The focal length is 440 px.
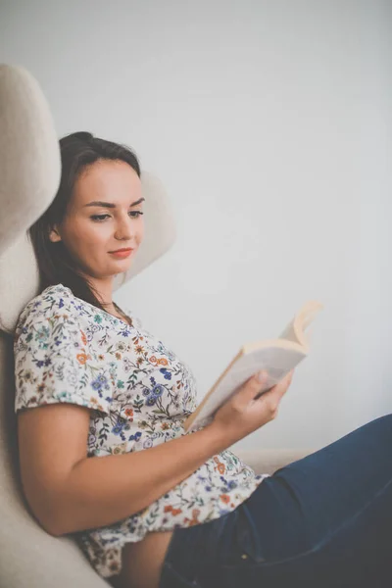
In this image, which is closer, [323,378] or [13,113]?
[13,113]

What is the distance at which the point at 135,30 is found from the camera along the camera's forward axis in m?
1.42

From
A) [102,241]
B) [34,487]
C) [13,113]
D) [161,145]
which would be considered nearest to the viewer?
[13,113]

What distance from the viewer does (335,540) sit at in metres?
0.67

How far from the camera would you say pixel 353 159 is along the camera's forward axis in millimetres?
1618

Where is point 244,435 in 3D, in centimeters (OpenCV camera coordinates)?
(8, 23, 73)

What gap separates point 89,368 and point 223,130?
1.09 m

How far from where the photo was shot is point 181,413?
872 mm

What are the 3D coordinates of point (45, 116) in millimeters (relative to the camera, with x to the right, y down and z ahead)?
(-186, -220, 551)

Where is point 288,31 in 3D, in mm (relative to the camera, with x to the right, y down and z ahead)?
(322, -911, 1547)

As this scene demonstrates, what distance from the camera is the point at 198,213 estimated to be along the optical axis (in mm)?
1525

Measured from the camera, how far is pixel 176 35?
1.46m

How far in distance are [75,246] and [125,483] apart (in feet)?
1.61

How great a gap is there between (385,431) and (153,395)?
44 centimetres

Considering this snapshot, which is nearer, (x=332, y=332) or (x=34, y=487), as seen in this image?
(x=34, y=487)

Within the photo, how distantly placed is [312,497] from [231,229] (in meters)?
1.00

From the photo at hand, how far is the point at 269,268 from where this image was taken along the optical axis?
160 cm

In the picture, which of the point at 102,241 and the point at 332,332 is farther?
the point at 332,332

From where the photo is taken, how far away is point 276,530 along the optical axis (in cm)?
68

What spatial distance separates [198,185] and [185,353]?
58cm

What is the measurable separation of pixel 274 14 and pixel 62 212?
1146 mm

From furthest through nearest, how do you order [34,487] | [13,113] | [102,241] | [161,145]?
[161,145] → [102,241] → [34,487] → [13,113]

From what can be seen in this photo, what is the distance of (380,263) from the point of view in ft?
5.48
